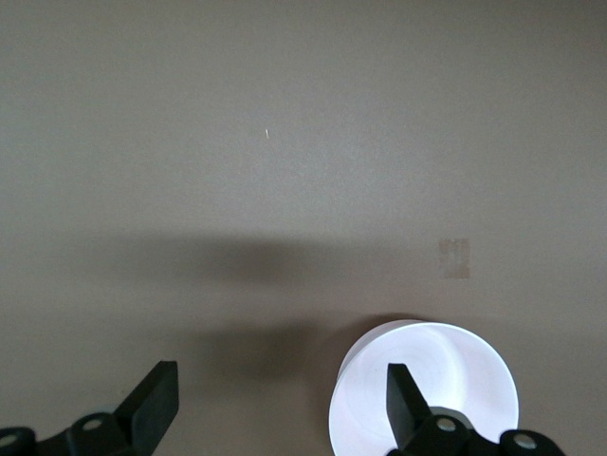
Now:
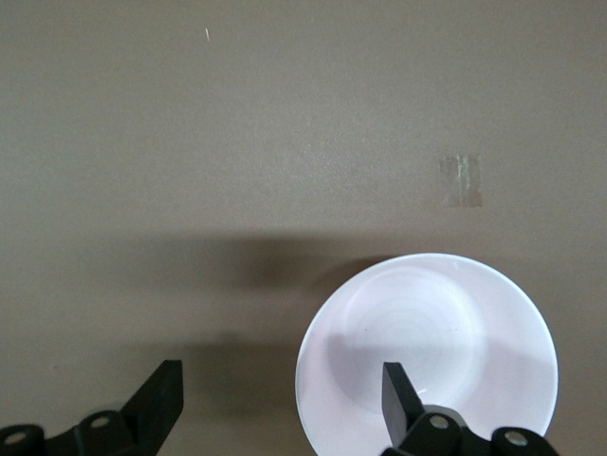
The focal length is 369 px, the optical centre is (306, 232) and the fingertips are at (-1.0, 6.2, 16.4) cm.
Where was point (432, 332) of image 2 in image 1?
[426, 372]
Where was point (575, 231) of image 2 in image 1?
[538, 302]
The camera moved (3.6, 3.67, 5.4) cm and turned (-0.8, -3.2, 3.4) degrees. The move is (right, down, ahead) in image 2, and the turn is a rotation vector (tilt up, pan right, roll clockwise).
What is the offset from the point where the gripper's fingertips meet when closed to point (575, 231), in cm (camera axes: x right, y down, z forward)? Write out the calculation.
Match in image 1: (538, 302)
Lens distortion: small
Without the rotation = (538, 302) rotated by (0.8, 3.2, -3.4) degrees = (571, 284)
Shift in y = 284 - 231 = 53 px
Pixels from centre = 284 - 232 = 52 px
Depth = (focal length * move down - pixels from centre * move ahead) / shift = (369 * 3.67 - 52 * 5.4) / 53 = (1354.23 - 280.8) / 53 = 1073.43 / 53 = 20.3 cm
Right of the camera ~ 15.0 cm
Down from the camera ~ 0.0 cm
Offset = (right, down, depth) - fingertips = (15.0, 0.0, 20.3) - (-1.0, 6.2, 16.4) = (16.0, -6.2, 3.9) cm
If I closed now, would that point be between the fingertips? no
